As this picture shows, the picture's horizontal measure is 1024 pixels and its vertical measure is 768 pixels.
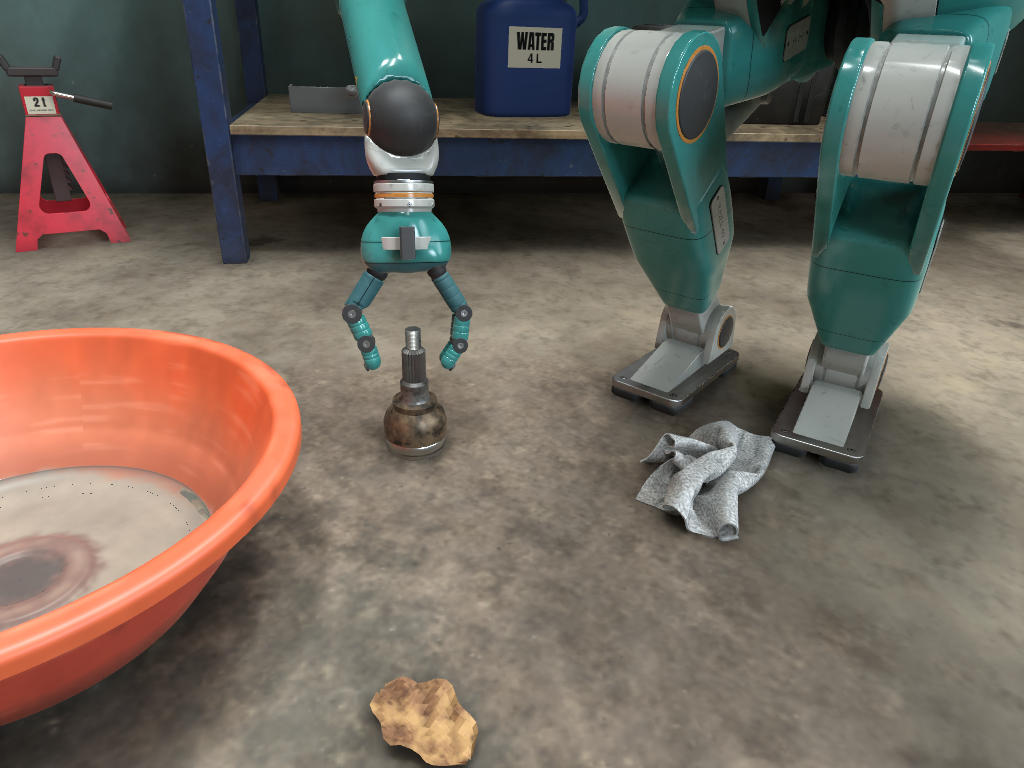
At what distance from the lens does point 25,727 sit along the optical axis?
0.462 meters

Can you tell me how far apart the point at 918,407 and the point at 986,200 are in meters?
1.596

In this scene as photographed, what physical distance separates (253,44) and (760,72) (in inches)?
50.39

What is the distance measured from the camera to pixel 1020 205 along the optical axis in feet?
6.741

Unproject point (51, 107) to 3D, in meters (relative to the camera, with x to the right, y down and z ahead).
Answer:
(-0.848, -0.509, 1.295)

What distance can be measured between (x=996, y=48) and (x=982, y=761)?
0.583m

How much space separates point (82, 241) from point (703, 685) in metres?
1.426

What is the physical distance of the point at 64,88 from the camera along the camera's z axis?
1642 mm

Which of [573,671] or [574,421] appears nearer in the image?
[573,671]

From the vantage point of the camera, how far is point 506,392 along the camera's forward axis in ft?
2.960

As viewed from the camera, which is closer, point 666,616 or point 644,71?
point 666,616

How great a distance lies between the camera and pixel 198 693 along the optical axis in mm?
490

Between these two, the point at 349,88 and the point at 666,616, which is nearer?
the point at 666,616

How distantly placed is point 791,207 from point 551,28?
890 mm

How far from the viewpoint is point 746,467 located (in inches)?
29.74

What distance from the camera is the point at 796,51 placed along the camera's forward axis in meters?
0.764

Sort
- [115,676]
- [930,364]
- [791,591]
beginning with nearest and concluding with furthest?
[115,676]
[791,591]
[930,364]

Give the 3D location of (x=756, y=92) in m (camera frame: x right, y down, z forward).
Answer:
(0.259, -0.308, 0.744)

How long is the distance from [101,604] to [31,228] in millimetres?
1239

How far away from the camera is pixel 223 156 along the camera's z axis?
1224 millimetres

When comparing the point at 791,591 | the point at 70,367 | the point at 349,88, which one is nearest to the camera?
the point at 791,591

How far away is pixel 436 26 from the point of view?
67.68 inches

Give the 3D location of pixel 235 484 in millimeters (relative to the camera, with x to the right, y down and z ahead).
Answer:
(-243, 88, 619)
